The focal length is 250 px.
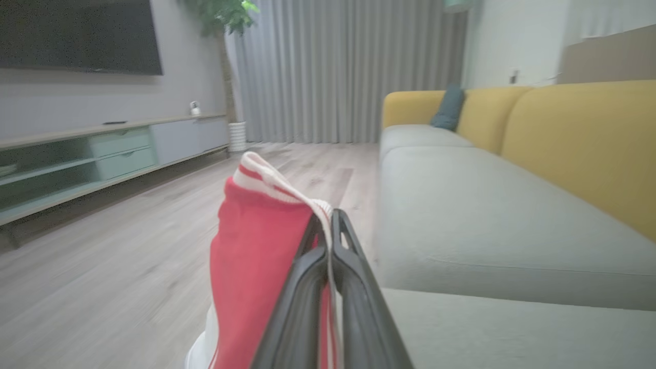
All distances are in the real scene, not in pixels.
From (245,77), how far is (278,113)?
2.196 ft

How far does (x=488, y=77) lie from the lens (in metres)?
2.257

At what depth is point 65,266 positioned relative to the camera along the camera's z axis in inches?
39.60

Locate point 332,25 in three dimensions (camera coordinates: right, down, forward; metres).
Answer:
(0.060, -2.162, 3.132)

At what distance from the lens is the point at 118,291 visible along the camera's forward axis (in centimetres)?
87.3

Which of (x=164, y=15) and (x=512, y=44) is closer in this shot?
(x=512, y=44)

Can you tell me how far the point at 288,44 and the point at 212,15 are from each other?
1012 mm

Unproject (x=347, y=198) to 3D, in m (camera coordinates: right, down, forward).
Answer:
(0.128, 0.015, 1.650)

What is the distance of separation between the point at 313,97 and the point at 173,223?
268.5 cm

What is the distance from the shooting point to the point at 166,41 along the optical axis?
2341 mm

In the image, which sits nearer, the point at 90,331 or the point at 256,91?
the point at 90,331

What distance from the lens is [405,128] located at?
6.749 feet

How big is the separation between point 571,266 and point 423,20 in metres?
3.452

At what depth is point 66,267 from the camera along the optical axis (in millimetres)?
1005

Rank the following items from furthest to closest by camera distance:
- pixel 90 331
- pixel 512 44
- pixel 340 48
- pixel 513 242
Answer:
pixel 340 48 → pixel 512 44 → pixel 90 331 → pixel 513 242

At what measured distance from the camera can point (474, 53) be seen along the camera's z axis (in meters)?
2.658

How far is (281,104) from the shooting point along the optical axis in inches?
141.61

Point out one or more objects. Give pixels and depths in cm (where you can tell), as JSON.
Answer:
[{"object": "yellow backrest", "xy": [589, 148], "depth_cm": 73.7}, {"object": "TV cabinet", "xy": [102, 154], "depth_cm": 153.4}, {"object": "garment", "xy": [255, 256]}]
